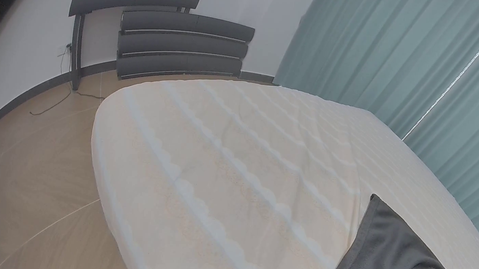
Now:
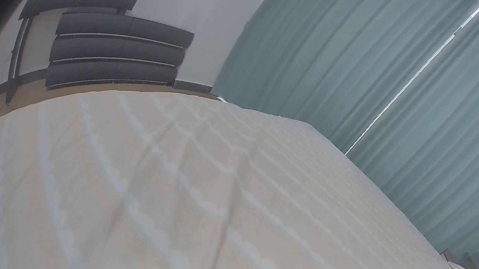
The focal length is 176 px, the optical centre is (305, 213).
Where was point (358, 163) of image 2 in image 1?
[414, 148]
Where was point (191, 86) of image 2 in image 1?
[256, 76]
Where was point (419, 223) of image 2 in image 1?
[467, 209]
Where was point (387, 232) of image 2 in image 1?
[438, 203]
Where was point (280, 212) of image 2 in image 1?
[375, 172]
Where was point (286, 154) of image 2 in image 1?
[366, 138]
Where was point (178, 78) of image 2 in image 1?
[242, 70]
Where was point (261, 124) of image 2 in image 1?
[342, 113]
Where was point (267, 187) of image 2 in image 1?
[365, 157]
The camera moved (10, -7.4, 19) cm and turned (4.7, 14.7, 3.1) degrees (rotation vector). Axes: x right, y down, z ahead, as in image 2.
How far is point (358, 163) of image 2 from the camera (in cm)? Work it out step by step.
Same point in image 1: (414, 148)
Lens distortion: too large to triangulate
Depth ≈ 138.4 cm
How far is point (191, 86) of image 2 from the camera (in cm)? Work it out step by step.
Same point in image 1: (256, 76)
Lens distortion: too large to triangulate
Depth ≈ 133.9 cm
